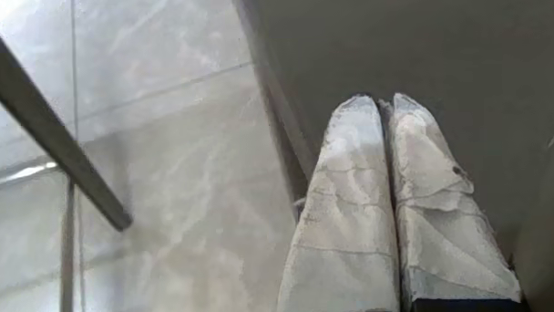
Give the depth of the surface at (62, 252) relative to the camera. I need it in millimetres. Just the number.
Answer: 967
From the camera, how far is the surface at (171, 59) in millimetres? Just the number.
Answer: 1180
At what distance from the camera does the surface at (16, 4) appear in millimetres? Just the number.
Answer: 1385
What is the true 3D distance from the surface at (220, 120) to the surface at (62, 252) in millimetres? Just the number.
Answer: 334
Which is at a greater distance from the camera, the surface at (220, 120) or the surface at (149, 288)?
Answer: surface at (220, 120)
